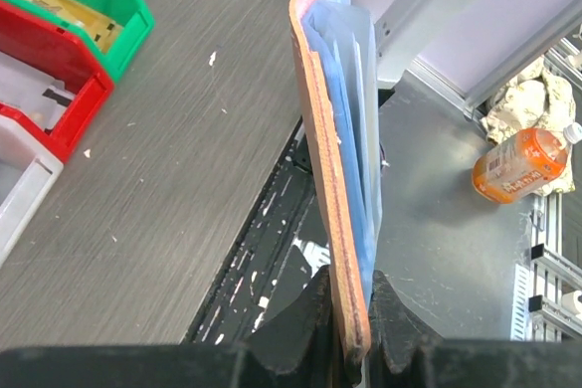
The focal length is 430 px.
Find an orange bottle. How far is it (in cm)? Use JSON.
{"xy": [519, 166], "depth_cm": 72.8}
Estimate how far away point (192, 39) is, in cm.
61.6
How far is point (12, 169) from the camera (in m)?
0.43
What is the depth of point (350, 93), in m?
0.12
